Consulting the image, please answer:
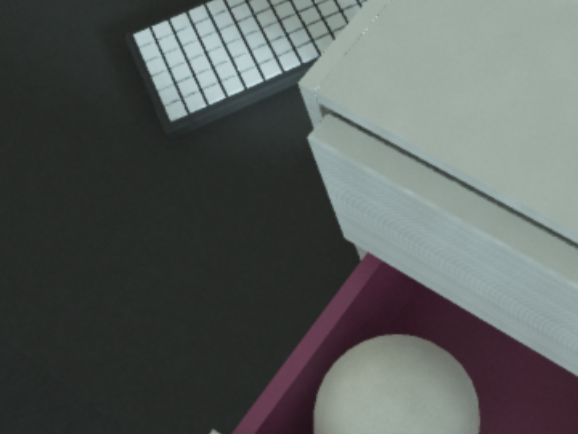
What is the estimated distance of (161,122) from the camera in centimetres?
88.7

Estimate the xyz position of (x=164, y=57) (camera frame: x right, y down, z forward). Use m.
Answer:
(-0.116, -0.152, 0.921)

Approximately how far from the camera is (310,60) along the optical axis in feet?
2.900

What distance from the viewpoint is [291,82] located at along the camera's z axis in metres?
0.886

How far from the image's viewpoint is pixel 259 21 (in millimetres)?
915

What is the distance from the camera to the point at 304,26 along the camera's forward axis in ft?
2.965

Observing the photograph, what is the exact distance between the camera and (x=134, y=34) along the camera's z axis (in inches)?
36.90

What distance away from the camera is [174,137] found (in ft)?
2.915

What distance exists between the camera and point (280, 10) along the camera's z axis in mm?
915
